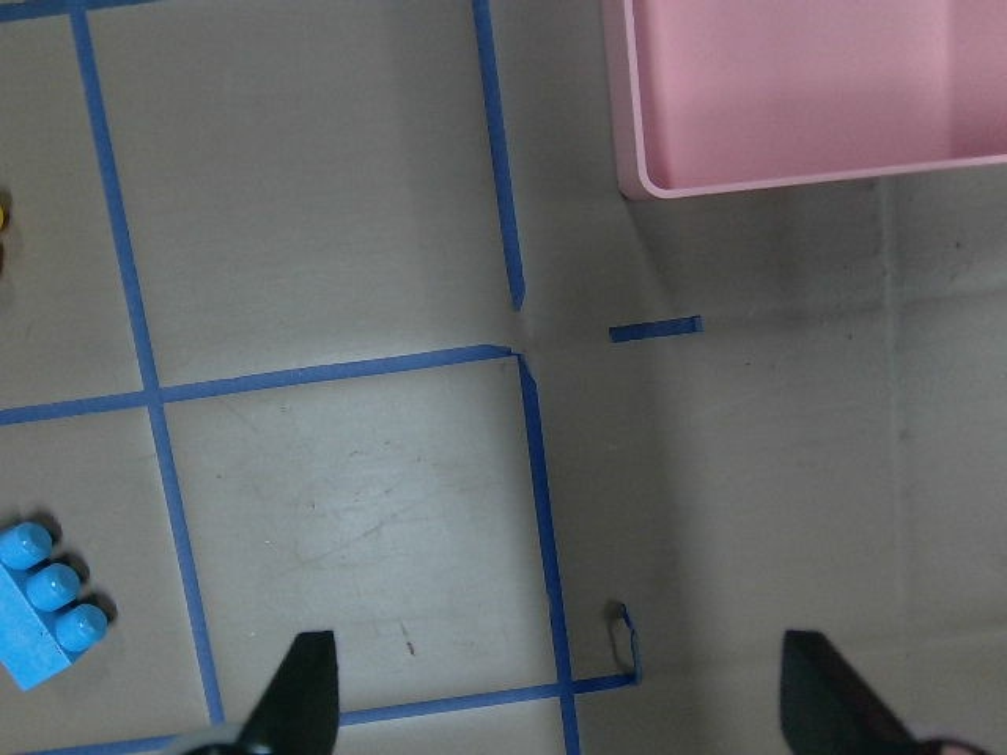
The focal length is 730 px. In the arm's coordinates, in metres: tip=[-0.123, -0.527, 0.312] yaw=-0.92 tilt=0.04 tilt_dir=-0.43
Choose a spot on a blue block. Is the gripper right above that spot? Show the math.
Blue block: at (43, 633)
Where the gripper would land: (513, 422)
Offset right in the image ≈ -0.299 m
Offset up in the image ≈ -0.124 m
Image right, in the arm's axes = (cos(yaw), sin(yaw)) = (cos(-0.92), sin(-0.92)) = (0.606, -0.796)
Image up, in the arm's axes = (-sin(yaw), cos(yaw)) = (0.796, 0.606)
Move = offset right × image right + offset up × image up = -0.299 × (0.606, -0.796) + (-0.124) × (0.796, 0.606) = (-0.280, 0.163) m
Goal = tip + move = (-0.123, -0.527) + (-0.280, 0.163) = (-0.403, -0.364) m
Distance to move = √((-0.280)² + 0.163²) = 0.324 m
Lined up (within 0.02 m)? 0.324 ≥ 0.02, so no
